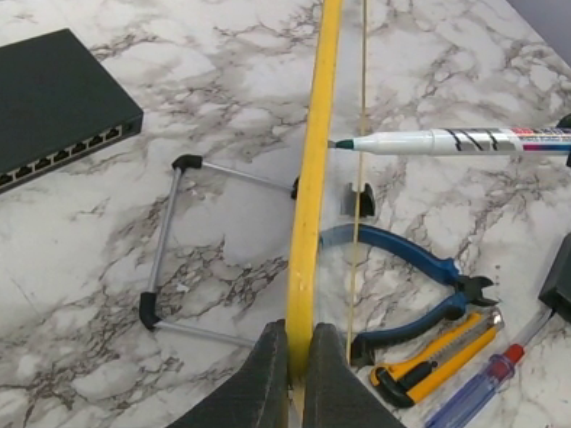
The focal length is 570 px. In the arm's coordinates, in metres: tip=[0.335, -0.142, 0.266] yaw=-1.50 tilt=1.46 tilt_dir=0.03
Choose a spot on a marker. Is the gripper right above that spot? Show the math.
Marker: pixel (455, 141)
Spot straight below the gripper: (303, 337)
Error right in the picture ~ 0.052 m
Error up in the picture ~ 0.083 m
Picture right, in the arm's axes = (cos(yaw), sin(yaw)) = (cos(-1.50), sin(-1.50)) = (0.071, -0.997)
Picture up, in the arm's axes = (-sin(yaw), cos(yaw)) = (0.997, 0.071)
Move = error right * picture right + error up * picture up = 0.052 * (0.071, -0.997) + 0.083 * (0.997, 0.071) = (0.086, -0.046) m
New position = tip + move = (0.335, -0.142) + (0.086, -0.046) = (0.421, -0.188) m
Length of the move = sqrt(0.086**2 + (-0.046)**2) = 0.098 m
Lined up (within 0.02 m)? 0.098 >= 0.02, so no
